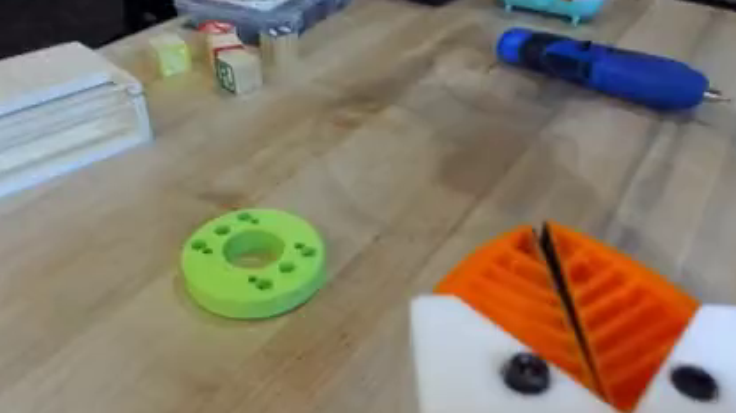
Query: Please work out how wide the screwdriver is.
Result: 43 millimeters.
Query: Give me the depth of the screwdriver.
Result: 604 millimeters.
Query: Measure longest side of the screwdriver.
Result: 227 millimeters.
